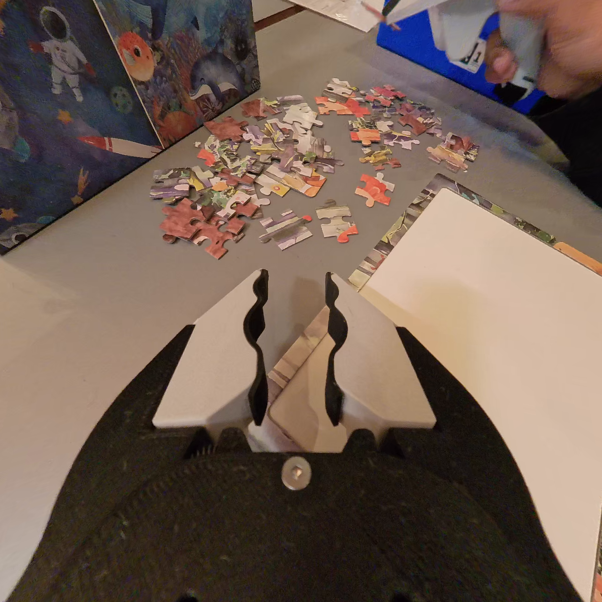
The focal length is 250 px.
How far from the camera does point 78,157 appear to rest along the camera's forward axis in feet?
0.607

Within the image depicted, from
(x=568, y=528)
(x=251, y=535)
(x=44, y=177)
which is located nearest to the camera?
(x=251, y=535)

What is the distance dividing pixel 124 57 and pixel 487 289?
0.327 meters

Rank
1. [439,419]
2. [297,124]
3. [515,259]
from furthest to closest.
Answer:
[297,124], [515,259], [439,419]

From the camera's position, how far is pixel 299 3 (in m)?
0.413

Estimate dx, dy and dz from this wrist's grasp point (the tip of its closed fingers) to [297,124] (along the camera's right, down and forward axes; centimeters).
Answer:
(-0.4, -17.9, 12.3)

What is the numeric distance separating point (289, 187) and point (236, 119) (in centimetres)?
11.4

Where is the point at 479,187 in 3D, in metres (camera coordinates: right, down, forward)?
(0.186, -0.119, 0.264)

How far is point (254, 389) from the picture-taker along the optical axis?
0.233 feet

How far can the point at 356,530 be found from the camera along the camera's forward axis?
0.141 feet

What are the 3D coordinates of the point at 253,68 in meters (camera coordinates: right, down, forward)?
(-0.052, -0.254, 0.276)

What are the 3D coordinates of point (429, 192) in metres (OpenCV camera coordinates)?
(0.128, -0.108, 0.252)

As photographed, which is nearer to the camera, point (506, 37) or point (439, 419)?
point (439, 419)

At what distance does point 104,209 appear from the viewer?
201 millimetres

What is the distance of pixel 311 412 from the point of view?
0.154 meters

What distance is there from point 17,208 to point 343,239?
0.231 meters

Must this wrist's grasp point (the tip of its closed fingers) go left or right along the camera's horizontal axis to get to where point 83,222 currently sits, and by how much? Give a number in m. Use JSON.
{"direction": "left", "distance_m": 0.167}

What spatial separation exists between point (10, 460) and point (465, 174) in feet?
1.358

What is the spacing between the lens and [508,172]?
280 millimetres

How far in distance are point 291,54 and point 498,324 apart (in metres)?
0.416

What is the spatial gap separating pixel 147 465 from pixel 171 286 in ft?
0.476

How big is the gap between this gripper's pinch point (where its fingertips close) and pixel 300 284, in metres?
0.039

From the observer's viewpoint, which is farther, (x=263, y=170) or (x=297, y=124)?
(x=297, y=124)

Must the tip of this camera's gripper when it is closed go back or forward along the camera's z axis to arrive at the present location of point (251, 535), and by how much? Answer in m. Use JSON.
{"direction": "back", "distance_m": 0.110}

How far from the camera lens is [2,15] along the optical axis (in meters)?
0.131

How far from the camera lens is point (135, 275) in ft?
0.589

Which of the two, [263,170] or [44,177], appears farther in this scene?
[263,170]
